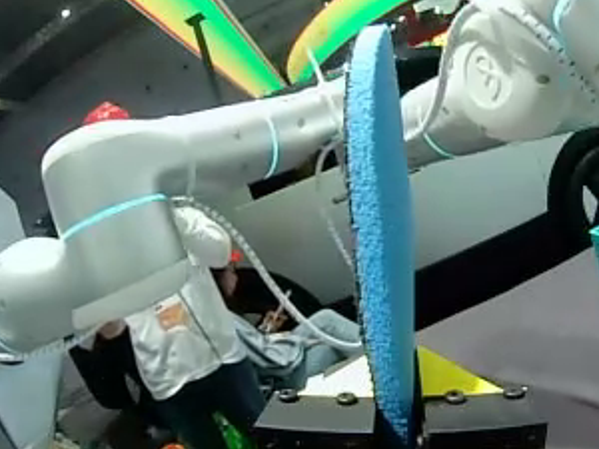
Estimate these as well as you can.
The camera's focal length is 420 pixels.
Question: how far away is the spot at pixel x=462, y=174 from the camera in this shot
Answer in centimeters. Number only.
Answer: 250.1

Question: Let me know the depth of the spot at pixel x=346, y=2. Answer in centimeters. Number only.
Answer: 605.6

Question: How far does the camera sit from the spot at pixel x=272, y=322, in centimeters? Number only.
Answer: 205.0

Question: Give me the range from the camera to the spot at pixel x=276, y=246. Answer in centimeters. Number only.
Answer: 276.8

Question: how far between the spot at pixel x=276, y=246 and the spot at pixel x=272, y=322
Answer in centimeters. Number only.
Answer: 79.2

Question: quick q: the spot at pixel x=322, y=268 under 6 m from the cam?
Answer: Yes.

